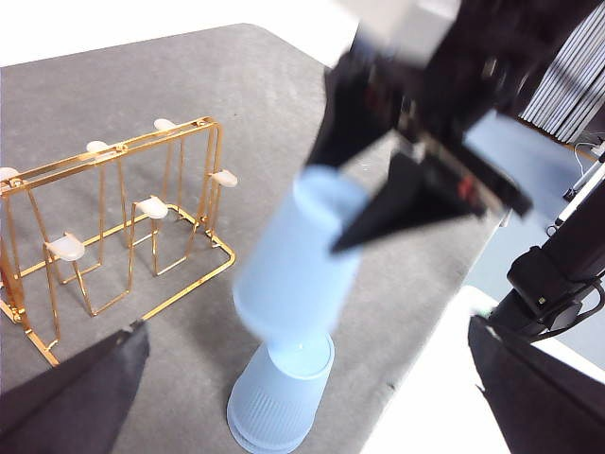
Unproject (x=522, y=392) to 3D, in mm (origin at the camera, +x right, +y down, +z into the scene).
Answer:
(47, 36, 95)

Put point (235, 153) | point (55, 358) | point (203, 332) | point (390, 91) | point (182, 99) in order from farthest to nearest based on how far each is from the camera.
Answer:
point (182, 99) → point (235, 153) → point (203, 332) → point (55, 358) → point (390, 91)

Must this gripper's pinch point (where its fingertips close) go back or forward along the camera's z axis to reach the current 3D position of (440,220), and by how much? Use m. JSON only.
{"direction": "forward", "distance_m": 0.096}

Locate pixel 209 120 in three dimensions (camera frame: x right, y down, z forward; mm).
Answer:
(-107, -114, 460)

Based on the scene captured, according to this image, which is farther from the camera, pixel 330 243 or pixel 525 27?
pixel 330 243

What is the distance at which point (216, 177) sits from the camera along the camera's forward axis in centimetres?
44.1

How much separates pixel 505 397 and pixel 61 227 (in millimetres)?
543

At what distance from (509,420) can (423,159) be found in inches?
5.55

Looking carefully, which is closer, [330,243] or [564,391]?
[564,391]

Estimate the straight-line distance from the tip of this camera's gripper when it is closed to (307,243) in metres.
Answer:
0.13

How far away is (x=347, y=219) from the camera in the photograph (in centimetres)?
24.2

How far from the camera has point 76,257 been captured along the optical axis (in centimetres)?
32.8

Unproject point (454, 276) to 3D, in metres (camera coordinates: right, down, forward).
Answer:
(0.220, 0.075, 0.655)

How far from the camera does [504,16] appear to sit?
0.19 m

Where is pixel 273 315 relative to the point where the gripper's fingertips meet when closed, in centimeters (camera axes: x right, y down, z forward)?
(-2.5, 2.8, 15.7)

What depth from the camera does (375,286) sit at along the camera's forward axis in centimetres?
59.5

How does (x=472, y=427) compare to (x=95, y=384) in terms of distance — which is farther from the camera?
(x=472, y=427)

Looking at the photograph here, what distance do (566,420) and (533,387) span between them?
10mm

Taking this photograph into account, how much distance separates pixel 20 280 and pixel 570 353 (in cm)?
68.2

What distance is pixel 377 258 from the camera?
0.64 m

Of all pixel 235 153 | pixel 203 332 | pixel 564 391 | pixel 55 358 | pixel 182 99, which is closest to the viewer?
pixel 564 391

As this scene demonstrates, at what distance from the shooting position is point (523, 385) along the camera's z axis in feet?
0.31

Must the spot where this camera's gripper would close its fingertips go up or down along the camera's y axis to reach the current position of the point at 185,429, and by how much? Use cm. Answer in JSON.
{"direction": "down", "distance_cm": 15.8}

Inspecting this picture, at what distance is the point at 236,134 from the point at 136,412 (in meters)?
0.50

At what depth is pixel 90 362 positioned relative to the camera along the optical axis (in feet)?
0.32

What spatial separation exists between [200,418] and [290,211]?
0.867 feet

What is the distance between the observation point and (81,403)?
0.09m
